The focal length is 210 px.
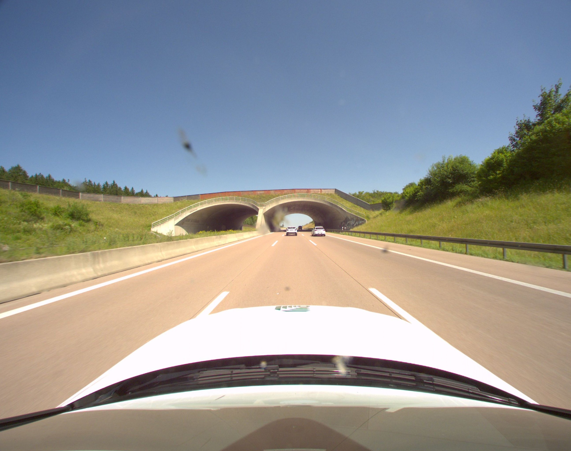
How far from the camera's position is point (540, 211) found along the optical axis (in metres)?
13.0

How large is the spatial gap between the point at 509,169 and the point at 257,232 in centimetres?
3304

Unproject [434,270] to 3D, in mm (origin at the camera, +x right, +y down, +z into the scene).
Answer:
(4759, 1508, 6988)

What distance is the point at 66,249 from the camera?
6.66 meters

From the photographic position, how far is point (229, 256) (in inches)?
438

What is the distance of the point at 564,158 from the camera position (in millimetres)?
15316

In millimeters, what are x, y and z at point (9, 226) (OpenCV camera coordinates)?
(-32266, 291, 24590)

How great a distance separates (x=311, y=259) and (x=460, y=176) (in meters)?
26.4

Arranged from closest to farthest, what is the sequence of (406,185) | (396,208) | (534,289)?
1. (534,289)
2. (396,208)
3. (406,185)

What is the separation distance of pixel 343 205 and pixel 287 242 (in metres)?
37.5

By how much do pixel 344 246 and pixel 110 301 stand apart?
45.2 feet

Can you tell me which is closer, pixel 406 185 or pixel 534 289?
pixel 534 289

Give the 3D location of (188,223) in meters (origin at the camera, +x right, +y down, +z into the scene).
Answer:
(-27.17, -0.27, 57.35)

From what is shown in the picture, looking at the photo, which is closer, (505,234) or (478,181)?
(505,234)

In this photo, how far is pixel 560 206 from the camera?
41.4ft

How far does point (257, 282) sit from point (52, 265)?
17.8ft

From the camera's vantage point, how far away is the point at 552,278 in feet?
19.5

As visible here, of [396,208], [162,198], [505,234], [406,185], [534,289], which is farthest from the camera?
[162,198]

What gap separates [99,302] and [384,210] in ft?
159

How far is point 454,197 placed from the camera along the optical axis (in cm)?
2599

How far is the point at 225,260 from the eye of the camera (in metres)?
9.75

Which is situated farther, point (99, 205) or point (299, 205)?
point (299, 205)

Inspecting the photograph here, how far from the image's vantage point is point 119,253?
25.8ft
